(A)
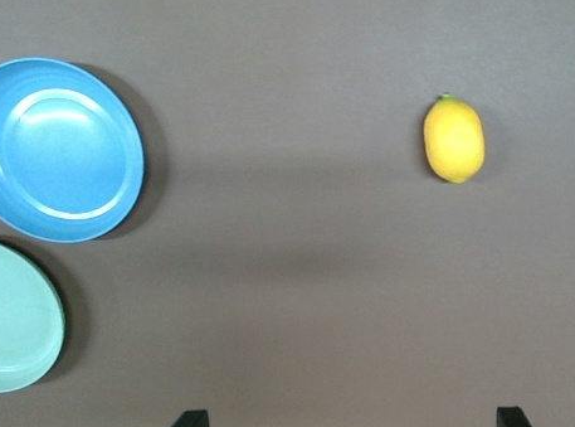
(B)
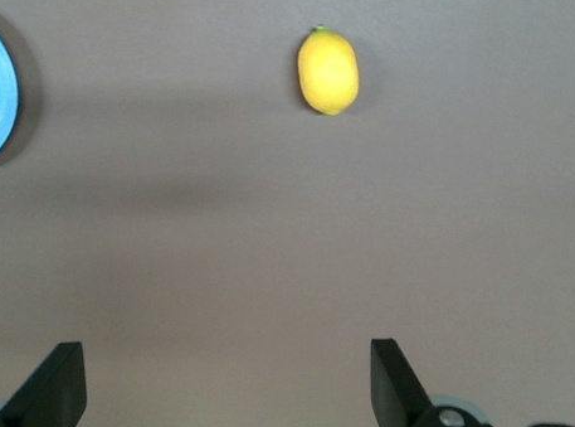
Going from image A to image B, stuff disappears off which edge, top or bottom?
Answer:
top
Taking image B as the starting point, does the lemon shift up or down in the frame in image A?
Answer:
down
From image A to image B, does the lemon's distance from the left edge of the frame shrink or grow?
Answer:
shrink
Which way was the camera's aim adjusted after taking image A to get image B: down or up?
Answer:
down
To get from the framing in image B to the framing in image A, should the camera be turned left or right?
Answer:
left
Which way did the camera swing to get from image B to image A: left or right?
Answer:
left
